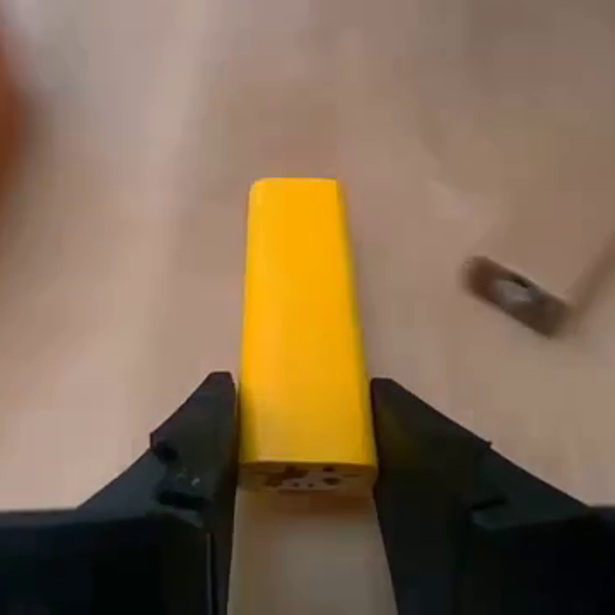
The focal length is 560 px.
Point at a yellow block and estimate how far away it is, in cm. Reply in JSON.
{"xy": [301, 330], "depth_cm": 10.2}
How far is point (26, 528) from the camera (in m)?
0.04
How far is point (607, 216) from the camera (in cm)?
13.1
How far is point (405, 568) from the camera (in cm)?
8.8
